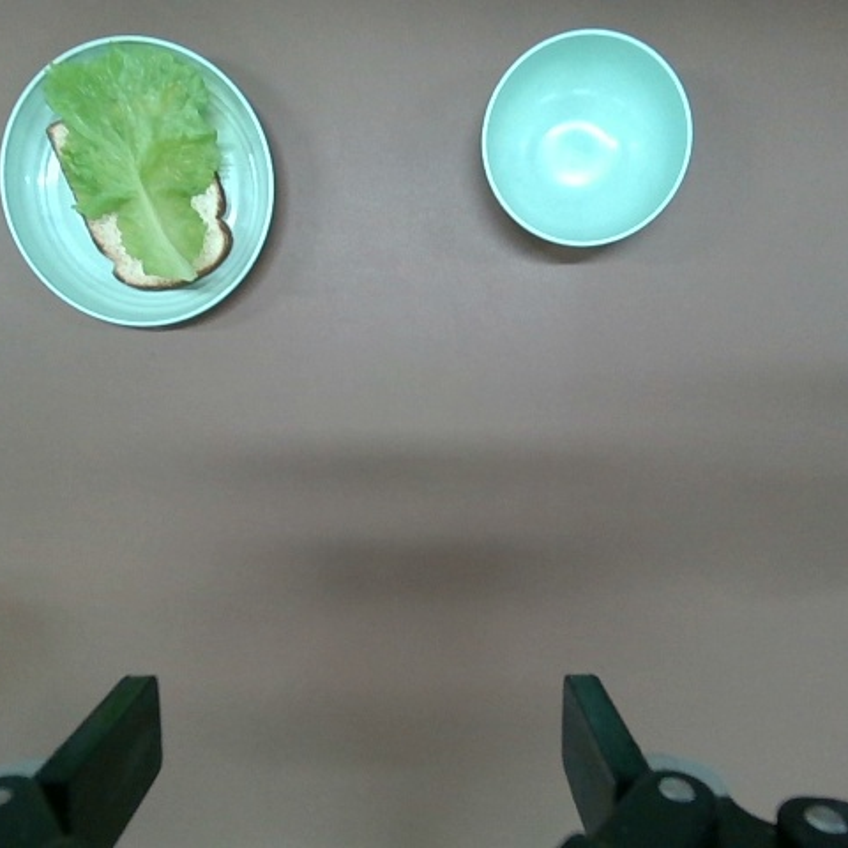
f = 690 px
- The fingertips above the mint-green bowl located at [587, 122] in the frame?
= no
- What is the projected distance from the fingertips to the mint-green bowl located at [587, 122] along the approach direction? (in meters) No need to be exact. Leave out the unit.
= 0.34
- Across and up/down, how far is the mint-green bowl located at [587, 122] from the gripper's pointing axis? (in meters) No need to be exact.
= 0.14 right, then 0.25 up
